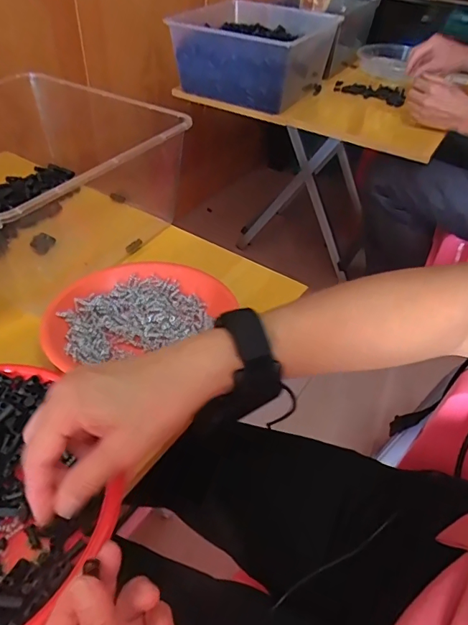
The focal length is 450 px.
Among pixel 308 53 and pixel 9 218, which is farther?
pixel 308 53

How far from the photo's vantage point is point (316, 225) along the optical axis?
4.625 ft

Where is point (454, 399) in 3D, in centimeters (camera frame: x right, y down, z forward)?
(22.4, 8.9, 46.4)

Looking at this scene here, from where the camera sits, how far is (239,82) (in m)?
0.942

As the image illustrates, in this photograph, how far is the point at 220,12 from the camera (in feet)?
3.460

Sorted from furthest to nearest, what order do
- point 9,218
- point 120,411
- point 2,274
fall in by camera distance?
point 2,274, point 9,218, point 120,411

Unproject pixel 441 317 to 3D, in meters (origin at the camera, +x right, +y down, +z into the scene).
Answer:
(0.142, 0.004, 0.312)

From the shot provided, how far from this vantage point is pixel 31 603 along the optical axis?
11.38 inches

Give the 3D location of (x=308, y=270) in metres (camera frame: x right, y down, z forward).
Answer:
(0.260, -0.147, 1.591)

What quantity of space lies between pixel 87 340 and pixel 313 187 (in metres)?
0.940

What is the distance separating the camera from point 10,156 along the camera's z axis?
765mm

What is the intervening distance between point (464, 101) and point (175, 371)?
0.917 metres

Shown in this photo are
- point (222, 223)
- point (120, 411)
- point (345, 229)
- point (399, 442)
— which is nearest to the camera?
point (120, 411)

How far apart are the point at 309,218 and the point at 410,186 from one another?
46.2 cm

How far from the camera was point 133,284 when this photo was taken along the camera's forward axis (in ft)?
1.721

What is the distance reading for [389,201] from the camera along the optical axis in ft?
3.206

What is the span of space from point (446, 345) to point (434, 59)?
95.2 centimetres

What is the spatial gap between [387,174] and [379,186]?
0.101 ft

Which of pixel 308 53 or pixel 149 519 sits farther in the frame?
pixel 308 53

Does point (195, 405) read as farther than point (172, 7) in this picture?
No

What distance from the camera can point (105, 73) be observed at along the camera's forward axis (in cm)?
107.4

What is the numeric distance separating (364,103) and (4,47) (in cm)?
78.9

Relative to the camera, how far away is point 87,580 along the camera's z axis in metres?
0.245
